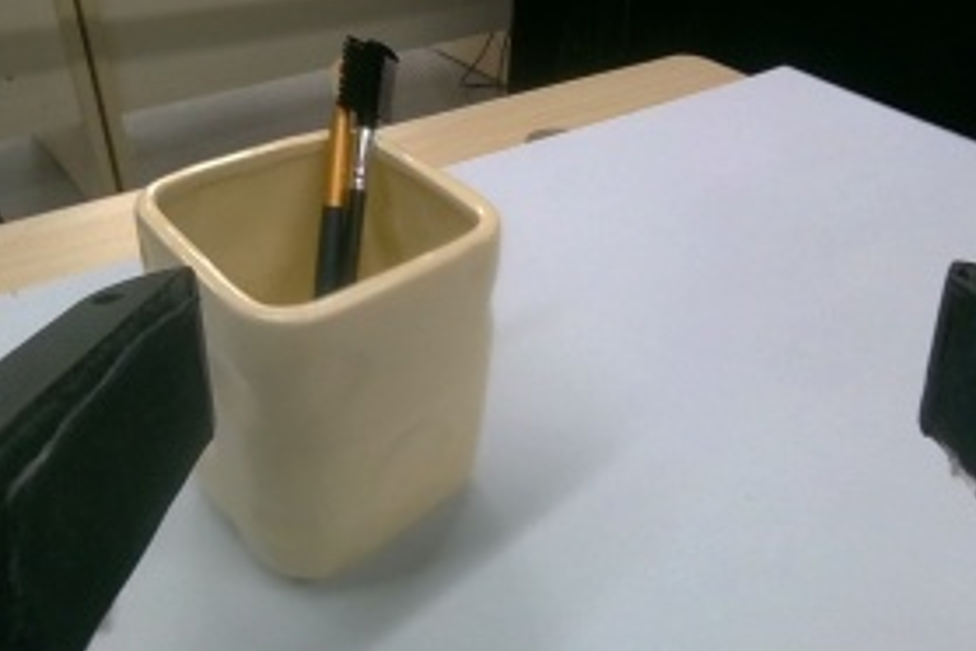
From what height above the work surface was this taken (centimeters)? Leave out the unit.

22.4

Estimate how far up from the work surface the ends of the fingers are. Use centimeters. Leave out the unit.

15.6

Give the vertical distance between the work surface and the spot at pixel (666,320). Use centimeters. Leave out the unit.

0.0

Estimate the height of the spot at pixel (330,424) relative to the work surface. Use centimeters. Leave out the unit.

7.5

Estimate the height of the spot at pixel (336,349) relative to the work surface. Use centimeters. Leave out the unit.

9.9

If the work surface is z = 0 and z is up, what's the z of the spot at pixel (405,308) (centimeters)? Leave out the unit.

10.2

